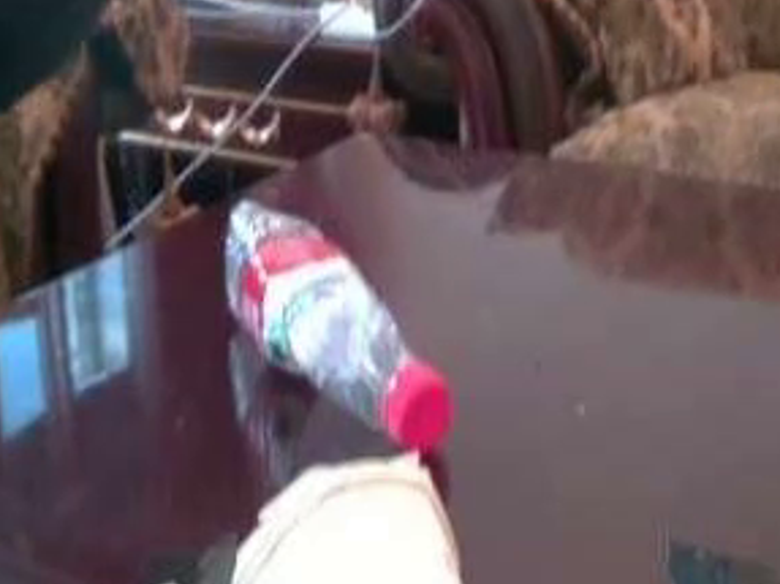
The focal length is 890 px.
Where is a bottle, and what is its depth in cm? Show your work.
Pixel: (300, 297)
Edges: (282, 368), (374, 295)
Size in pixels = sqrt((374 - 282)^2 + (368 - 295)^2) = 117 px
True size ≈ 6.6 cm
Depth = focal length * true size / size in pixels = 890 * 6.6 / 117 = 50.2 cm
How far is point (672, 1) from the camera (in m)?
1.468
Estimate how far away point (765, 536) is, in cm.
36.4
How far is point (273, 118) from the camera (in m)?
1.711
